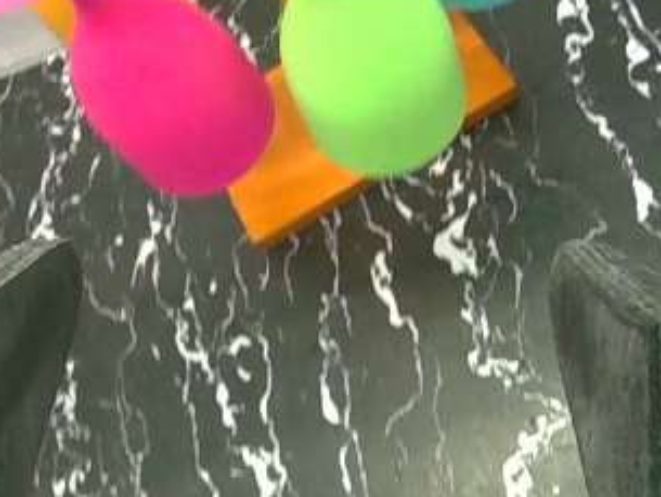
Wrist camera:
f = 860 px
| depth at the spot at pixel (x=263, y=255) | 24.0in |
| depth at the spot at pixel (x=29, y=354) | 5.0in |
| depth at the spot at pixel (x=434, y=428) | 21.1in |
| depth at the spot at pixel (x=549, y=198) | 22.1in |
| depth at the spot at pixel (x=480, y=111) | 22.8in |
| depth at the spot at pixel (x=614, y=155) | 22.0in |
